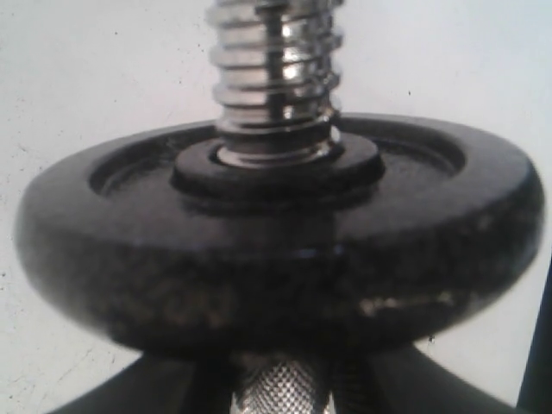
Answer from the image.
Prompt: Is pixel [83, 59] further away from the camera than pixel [546, 23]? Return a boolean.
Response: false

Prompt: Estimate the distance that separates pixel [24, 44] and pixel [549, 327].
Response: approx. 0.294 m

Prompt: How long would a straight line from pixel [546, 23] to pixel [90, 103] be?
Response: approx. 0.268 m

Prompt: I'm trying to figure out if pixel [549, 327] or pixel [24, 44] is closer to the camera. Which?
Response: pixel [24, 44]

Prompt: What distance separates pixel [477, 112] from the camera?
Response: approx. 0.243 m

Prompt: Estimate the true distance between pixel [477, 112] and pixel [30, 329].
Response: approx. 0.245 m

Prompt: How far into the scene is pixel [30, 329], counting from the camera?
Response: approx. 0.169 m

